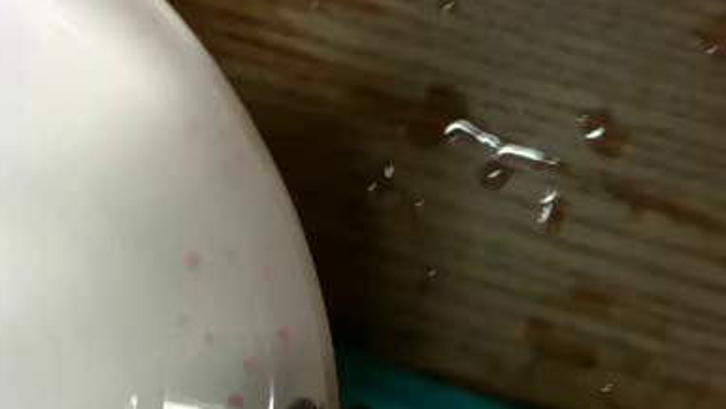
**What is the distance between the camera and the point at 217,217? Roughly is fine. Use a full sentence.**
From the viewpoint of this photo, the point at 217,217 is 10 cm away.

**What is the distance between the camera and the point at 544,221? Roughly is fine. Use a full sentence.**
From the viewpoint of this photo, the point at 544,221 is 12 cm away.

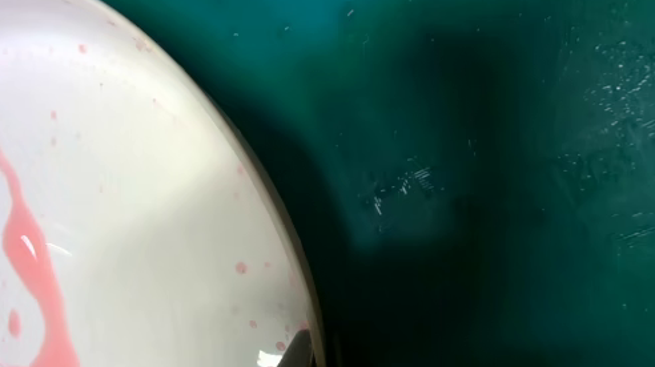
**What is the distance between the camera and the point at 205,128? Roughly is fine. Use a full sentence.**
From the viewpoint of this photo, the point at 205,128 is 9 cm away.

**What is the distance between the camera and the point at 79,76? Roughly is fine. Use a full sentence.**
From the viewpoint of this photo, the point at 79,76 is 10 cm away.

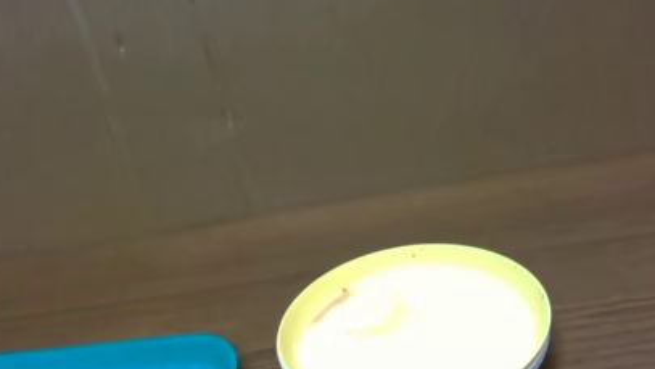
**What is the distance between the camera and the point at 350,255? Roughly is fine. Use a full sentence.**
From the viewpoint of this photo, the point at 350,255 is 51 cm away.

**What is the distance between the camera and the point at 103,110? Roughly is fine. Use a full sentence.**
From the viewpoint of this photo, the point at 103,110 is 62 cm away.

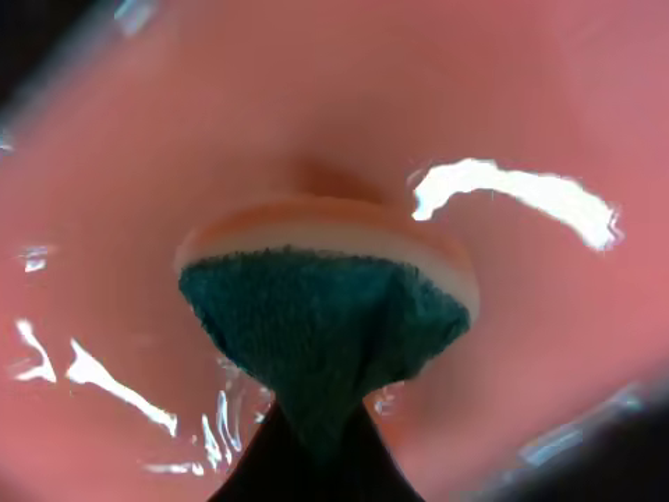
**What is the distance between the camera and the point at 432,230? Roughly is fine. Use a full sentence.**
From the viewpoint of this photo, the point at 432,230 is 12 cm away.

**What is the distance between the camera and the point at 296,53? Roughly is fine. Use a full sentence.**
From the viewpoint of this photo, the point at 296,53 is 11 cm away.

